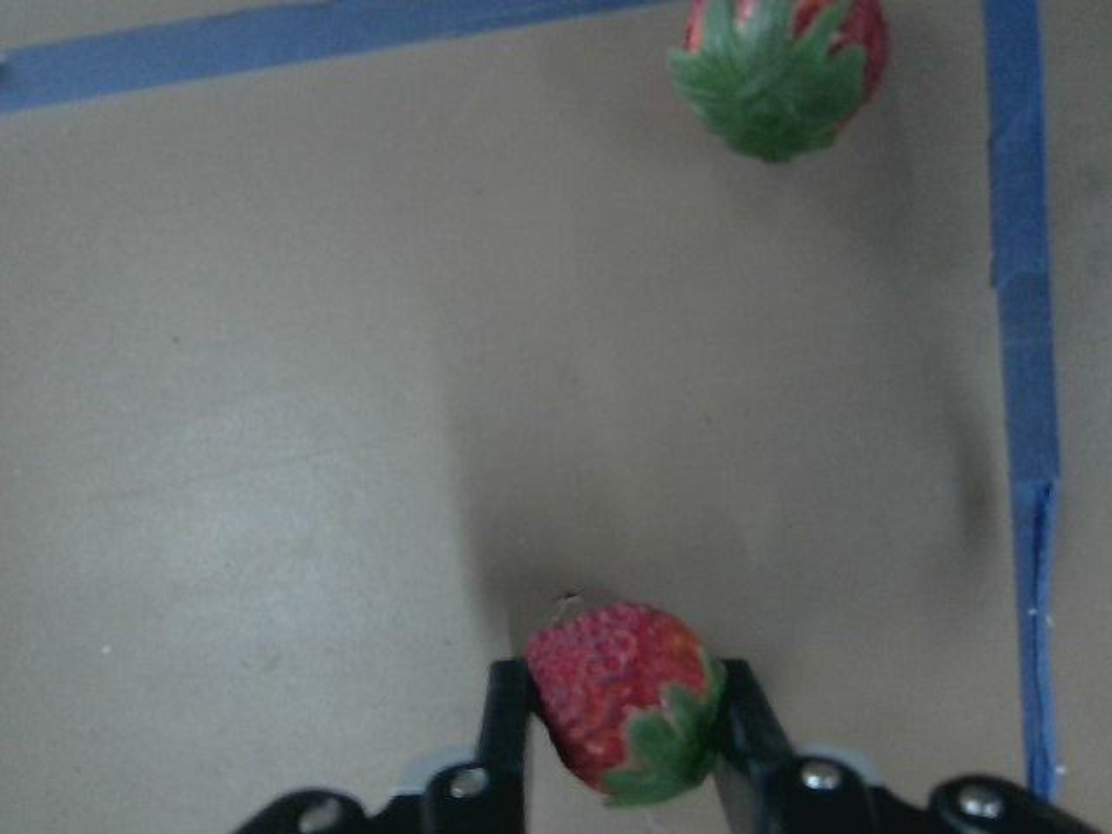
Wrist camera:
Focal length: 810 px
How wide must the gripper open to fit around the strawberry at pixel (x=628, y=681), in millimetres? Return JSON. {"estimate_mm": 31}
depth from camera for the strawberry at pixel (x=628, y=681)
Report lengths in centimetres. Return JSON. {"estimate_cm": 13.1}
